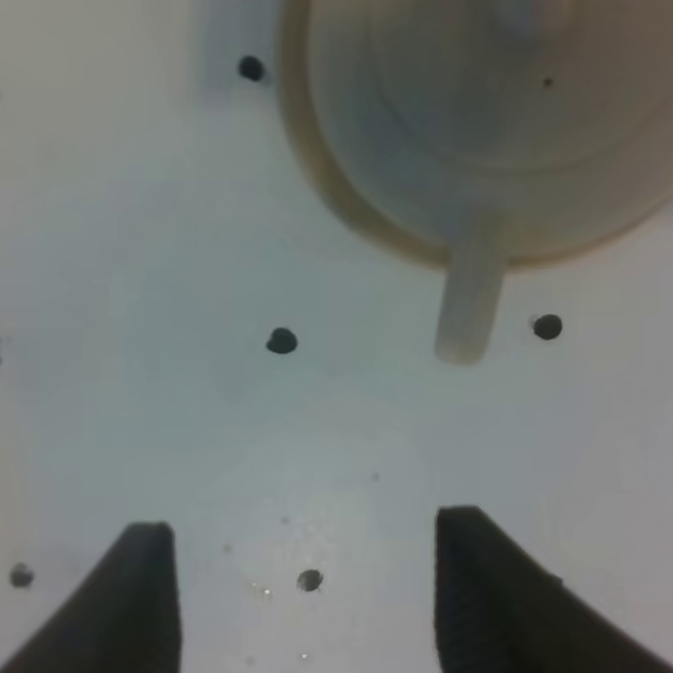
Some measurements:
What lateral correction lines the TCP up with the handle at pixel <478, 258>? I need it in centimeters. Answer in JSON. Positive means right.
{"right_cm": 4.0}

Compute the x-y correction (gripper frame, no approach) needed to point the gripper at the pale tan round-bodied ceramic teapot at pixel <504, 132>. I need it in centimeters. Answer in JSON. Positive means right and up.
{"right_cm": 4.2, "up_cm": 4.8}

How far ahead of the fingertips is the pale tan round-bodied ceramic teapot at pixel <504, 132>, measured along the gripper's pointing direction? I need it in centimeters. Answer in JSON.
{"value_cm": 5.5}

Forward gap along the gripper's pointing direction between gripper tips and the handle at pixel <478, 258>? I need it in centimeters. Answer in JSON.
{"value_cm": 5.7}

